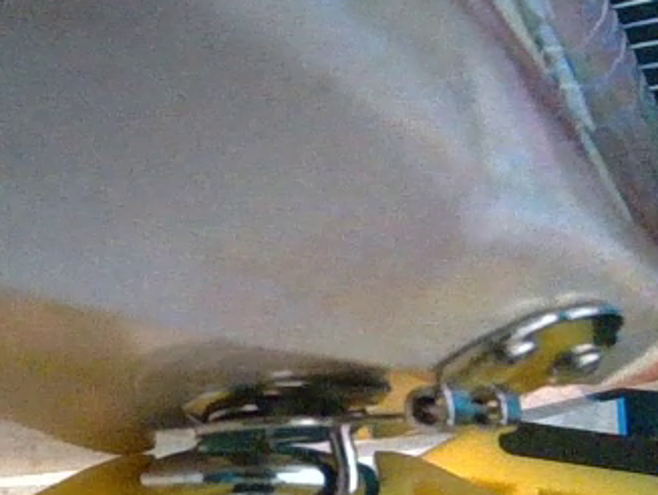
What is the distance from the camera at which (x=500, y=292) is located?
74mm

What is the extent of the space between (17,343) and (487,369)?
5.0cm

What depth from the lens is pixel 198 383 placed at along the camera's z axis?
0.249 ft

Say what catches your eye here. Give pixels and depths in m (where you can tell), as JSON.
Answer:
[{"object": "metal fitting", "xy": [546, 343], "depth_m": 0.084}, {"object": "padlock", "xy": [274, 471], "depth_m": 0.077}, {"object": "pink tin", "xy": [113, 37]}]

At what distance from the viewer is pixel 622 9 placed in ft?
2.231

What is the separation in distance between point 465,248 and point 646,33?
0.680m

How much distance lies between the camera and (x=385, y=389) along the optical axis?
8.6cm

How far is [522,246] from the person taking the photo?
0.221 feet

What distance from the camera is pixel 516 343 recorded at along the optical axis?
8.4cm

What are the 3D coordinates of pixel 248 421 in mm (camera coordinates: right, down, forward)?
(-8, 17, 78)

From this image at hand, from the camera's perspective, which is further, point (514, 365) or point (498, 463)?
point (498, 463)

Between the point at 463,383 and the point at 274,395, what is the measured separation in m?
0.022

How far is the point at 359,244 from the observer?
0.061 m

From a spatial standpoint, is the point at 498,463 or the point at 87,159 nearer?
the point at 87,159

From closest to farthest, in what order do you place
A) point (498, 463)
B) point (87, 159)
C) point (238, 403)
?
point (87, 159), point (238, 403), point (498, 463)

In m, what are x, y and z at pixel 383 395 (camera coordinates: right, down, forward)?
(0.006, 0.016, 0.086)

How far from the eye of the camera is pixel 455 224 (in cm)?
6.2
